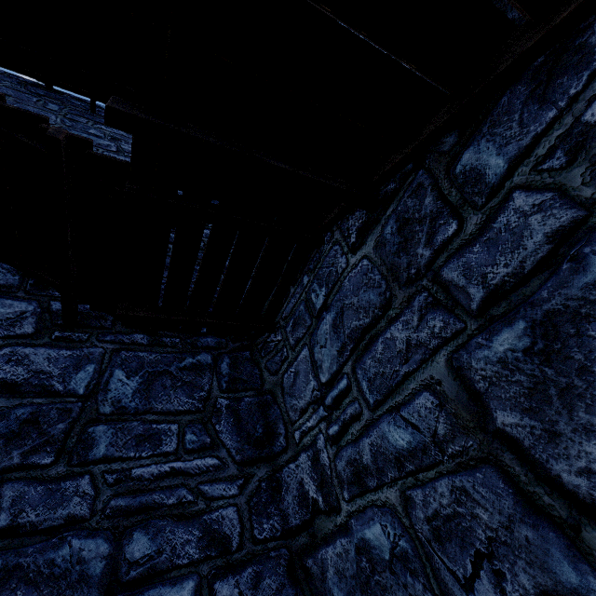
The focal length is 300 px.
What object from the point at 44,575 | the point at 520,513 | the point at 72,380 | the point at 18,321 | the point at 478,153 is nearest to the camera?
the point at 520,513

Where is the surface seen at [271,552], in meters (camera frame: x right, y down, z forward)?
(-0.23, 2.21, 2.58)

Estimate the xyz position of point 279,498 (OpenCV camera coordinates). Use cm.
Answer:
(-17, 193, 286)

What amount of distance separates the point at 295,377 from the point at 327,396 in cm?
62

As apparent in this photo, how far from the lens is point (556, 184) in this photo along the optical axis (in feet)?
4.17

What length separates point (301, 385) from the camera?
3006 mm

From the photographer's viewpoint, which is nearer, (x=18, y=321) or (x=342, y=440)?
(x=342, y=440)

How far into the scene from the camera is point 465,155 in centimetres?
168

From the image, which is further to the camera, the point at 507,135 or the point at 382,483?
the point at 382,483

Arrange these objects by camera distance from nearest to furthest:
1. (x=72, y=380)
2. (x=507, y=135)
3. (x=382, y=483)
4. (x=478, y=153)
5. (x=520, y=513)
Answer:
(x=520, y=513) → (x=507, y=135) → (x=478, y=153) → (x=382, y=483) → (x=72, y=380)

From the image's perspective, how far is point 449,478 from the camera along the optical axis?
1527mm

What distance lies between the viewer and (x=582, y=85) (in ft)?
4.05

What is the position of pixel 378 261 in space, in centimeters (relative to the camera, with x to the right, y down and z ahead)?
(60, -27, 221)

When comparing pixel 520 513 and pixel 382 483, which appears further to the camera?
pixel 382 483

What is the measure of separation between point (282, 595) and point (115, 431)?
79.0 inches

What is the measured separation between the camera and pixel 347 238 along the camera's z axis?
103 inches

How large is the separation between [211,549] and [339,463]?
1.33 m

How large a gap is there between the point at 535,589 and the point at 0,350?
4248mm

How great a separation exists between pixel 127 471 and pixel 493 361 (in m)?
2.98

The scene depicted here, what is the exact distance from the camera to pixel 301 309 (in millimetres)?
3213

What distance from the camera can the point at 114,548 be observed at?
226cm

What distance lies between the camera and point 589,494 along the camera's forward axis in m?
1.07

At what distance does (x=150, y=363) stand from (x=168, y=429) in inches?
31.9
